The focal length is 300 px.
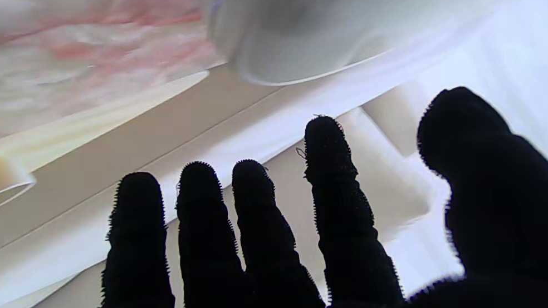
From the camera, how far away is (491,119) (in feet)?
0.238

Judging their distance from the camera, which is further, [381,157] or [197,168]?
[381,157]

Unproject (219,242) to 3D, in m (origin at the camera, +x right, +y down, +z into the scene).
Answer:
(-0.019, 0.031, 0.107)

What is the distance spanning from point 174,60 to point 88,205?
200 millimetres

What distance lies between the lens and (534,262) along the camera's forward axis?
0.052 meters

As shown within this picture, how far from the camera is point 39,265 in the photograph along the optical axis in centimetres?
34.4

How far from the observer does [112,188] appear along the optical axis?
1.237 ft

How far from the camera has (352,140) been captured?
1.602 ft

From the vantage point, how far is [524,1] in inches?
29.14

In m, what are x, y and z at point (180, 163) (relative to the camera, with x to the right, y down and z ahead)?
(-0.124, 0.013, 0.406)

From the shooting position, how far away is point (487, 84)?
0.630m

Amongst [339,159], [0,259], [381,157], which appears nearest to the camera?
[339,159]

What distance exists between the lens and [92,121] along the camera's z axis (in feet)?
1.305

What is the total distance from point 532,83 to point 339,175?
2.658 feet

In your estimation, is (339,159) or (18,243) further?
(18,243)

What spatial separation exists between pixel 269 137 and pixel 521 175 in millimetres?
391

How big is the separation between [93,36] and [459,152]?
0.911 ft

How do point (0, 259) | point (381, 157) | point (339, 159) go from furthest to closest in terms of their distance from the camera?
point (381, 157)
point (0, 259)
point (339, 159)

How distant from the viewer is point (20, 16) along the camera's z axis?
19.7 centimetres

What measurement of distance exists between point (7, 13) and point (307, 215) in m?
0.376

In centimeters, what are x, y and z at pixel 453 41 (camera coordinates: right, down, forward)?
(36.3, -22.9, 60.6)

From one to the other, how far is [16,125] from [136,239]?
1.134 feet

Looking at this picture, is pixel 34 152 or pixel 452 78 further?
pixel 452 78
